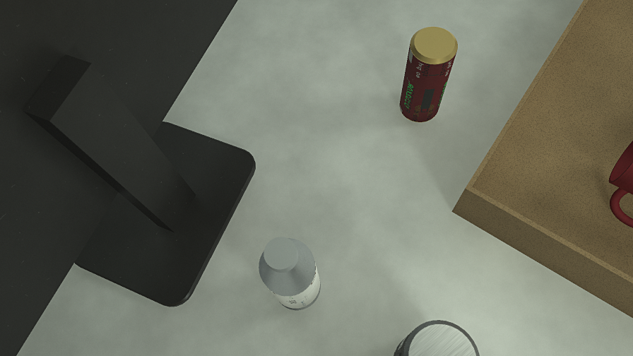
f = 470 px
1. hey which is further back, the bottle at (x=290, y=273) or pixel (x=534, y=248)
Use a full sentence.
Comparing pixel (x=534, y=248) and the bottle at (x=290, y=273), the more distant object is pixel (x=534, y=248).
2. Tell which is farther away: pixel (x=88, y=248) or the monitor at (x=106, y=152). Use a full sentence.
As for pixel (x=88, y=248) and the monitor at (x=106, y=152), the farther away is pixel (x=88, y=248).
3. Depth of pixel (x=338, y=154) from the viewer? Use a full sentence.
The z-distance from the camera to pixel (x=338, y=154) is 24.8 in.
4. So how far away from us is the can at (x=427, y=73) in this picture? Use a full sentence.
The scene depth at the can at (x=427, y=73) is 21.2 in.
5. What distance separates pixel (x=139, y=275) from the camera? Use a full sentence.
Seen from the camera, pixel (x=139, y=275) lies at a depth of 22.4 in.
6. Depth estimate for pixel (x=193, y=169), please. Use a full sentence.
The camera is separated from pixel (x=193, y=169) by 24.6 in.
